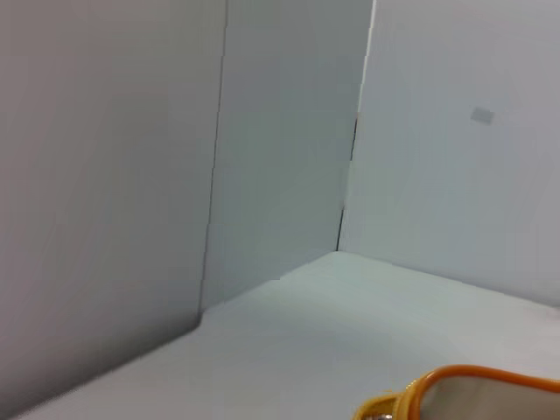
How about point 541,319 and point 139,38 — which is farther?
point 541,319

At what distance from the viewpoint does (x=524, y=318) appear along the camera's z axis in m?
0.753

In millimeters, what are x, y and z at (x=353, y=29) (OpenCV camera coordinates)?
(128, -295, 862)

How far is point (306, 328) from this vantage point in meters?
0.640

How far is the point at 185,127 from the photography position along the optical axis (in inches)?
21.43

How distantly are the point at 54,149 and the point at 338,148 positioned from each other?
0.566 m

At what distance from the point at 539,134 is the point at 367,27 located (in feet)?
1.069

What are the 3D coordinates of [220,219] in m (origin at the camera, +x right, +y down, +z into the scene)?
(-0.064, 0.008, 0.639)

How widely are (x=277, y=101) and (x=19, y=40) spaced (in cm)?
37.2

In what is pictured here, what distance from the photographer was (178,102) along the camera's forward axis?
0.529 meters

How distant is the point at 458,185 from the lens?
884mm

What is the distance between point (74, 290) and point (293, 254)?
42.7cm

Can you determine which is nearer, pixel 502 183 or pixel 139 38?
pixel 139 38

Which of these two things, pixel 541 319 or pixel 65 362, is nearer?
pixel 65 362

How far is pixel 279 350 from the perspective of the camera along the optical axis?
0.579 m

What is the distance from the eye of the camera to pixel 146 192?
51.4 centimetres

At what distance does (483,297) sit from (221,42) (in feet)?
1.784

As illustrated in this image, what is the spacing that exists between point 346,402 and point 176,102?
32.8cm

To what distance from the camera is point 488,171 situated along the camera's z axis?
2.821ft

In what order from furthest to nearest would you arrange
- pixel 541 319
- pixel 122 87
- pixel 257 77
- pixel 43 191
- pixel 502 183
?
pixel 502 183 > pixel 541 319 > pixel 257 77 > pixel 122 87 > pixel 43 191

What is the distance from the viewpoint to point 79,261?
46.1 centimetres

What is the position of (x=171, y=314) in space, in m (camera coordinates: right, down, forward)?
(-0.114, 0.113, 0.591)

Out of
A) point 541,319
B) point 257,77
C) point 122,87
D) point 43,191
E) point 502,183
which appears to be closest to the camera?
point 43,191
